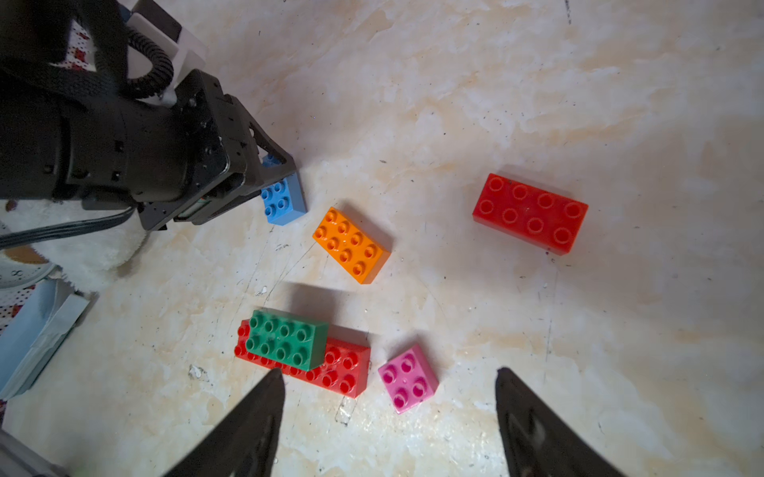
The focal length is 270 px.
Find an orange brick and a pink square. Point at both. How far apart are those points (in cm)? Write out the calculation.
Orange brick: pixel (351, 247), depth ~ 22.9 cm
Pink square: pixel (410, 380), depth ~ 19.4 cm
Gap in the image plane ~ 10.0 cm
Depth gap = 22.9 - 19.4 = 3.5 cm
Straight-line distance = sqrt(gap in the image plane**2 + depth gap**2) = sqrt(10.0**2 + 3.5**2) = 10.6 cm
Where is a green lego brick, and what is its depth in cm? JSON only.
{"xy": [287, 340], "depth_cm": 21.5}
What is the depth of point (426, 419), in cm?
20.5
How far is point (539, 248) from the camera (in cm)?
19.6
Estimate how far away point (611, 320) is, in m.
0.17
